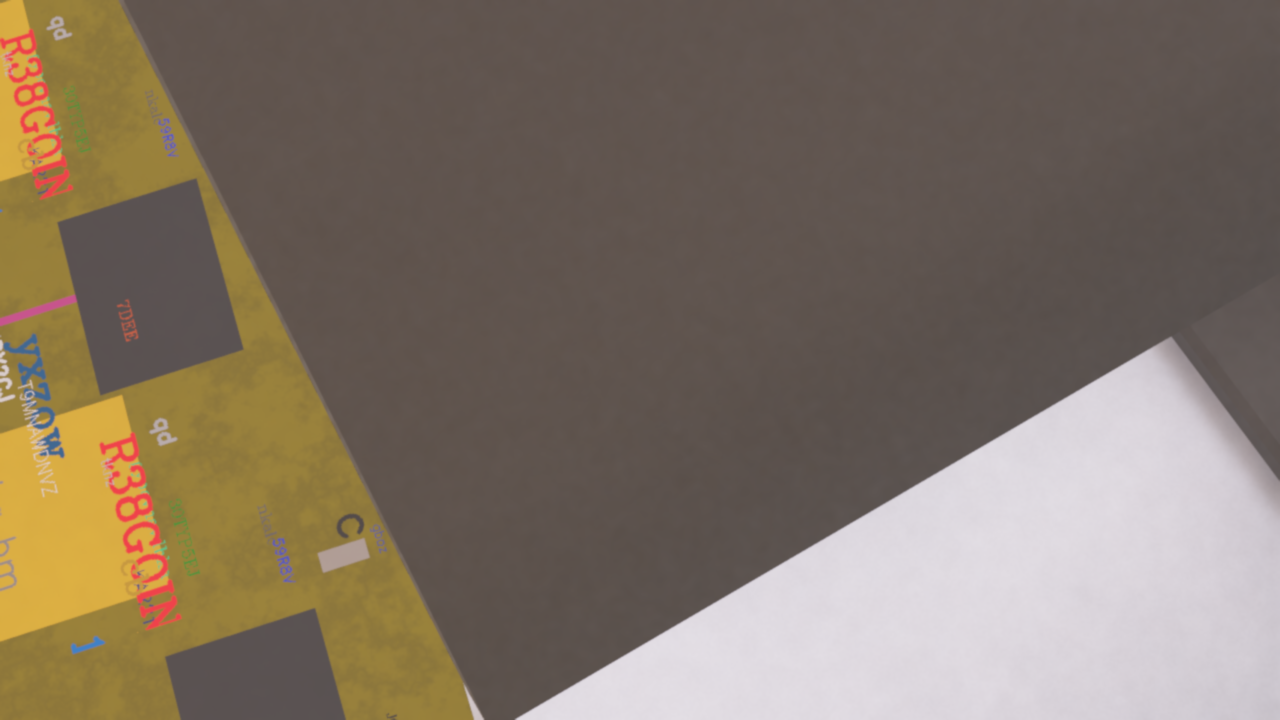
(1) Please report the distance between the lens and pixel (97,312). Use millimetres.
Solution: 1326 mm
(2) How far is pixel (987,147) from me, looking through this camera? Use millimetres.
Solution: 341 mm
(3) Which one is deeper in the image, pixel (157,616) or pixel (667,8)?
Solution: Pixel (157,616)
